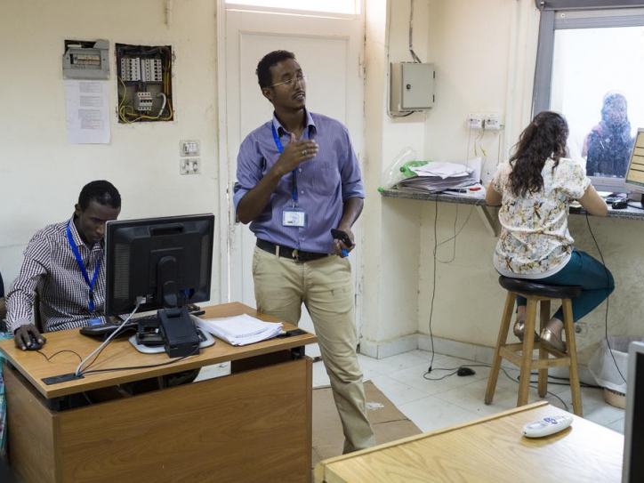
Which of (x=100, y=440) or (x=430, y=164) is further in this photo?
(x=430, y=164)

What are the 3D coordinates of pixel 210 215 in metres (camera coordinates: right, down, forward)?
(-0.37, -0.09, 2.48)

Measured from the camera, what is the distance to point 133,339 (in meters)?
2.48

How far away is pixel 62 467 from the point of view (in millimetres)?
2095

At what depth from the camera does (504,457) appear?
1.58 meters

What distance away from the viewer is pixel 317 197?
289cm

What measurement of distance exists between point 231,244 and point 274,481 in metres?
1.78

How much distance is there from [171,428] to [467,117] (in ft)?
9.17

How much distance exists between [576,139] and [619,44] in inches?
21.0

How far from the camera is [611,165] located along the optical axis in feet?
13.2

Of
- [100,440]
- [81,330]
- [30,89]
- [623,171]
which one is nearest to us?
[100,440]

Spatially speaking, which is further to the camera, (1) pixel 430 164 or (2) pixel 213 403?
(1) pixel 430 164

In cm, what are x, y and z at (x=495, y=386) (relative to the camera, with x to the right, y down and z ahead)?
(94, 78, 401)

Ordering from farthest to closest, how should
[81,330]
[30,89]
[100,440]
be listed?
[30,89] > [81,330] > [100,440]

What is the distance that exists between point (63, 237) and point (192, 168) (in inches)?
45.3

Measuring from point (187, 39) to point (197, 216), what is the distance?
1629mm

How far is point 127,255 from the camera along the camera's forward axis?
234 cm

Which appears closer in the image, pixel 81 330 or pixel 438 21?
pixel 81 330

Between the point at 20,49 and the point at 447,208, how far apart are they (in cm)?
253

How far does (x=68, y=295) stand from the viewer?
2859 millimetres

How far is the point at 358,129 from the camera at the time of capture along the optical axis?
4.40 meters

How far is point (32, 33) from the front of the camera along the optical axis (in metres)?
3.33

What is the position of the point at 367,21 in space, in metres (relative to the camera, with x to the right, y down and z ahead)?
(0.27, -1.28, 4.33)
